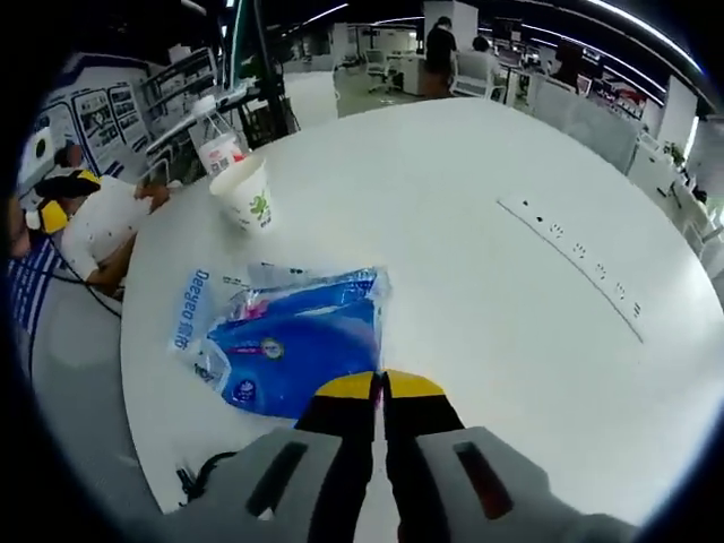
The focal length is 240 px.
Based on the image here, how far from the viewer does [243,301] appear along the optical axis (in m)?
0.20

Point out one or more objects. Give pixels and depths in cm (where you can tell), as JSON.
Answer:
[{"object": "person", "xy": [91, 215]}, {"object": "flat light-blue pack", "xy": [190, 322], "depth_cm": 19.1}, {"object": "blue plastic packet", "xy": [300, 344]}, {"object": "white table", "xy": [475, 170], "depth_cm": 34.3}, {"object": "socket strip", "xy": [578, 251], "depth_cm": 22.9}]

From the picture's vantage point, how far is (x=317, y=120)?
1.71 meters

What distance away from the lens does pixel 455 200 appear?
0.29 metres

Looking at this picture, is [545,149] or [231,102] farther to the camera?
[545,149]

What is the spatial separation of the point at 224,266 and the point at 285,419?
0.19 metres

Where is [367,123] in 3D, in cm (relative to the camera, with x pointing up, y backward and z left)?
(33.3, -49.4, 1.3)

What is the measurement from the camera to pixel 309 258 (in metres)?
0.25

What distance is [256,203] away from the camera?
239mm

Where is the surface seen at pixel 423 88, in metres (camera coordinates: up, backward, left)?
(2.901, -3.092, -0.836)

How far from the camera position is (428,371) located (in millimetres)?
171

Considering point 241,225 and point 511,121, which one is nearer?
point 241,225

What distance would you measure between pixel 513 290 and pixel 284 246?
0.825 ft

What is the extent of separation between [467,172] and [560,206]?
165mm

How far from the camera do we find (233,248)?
0.27m

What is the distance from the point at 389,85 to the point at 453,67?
201.3 centimetres

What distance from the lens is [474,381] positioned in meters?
0.16

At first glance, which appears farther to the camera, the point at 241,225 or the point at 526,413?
the point at 241,225
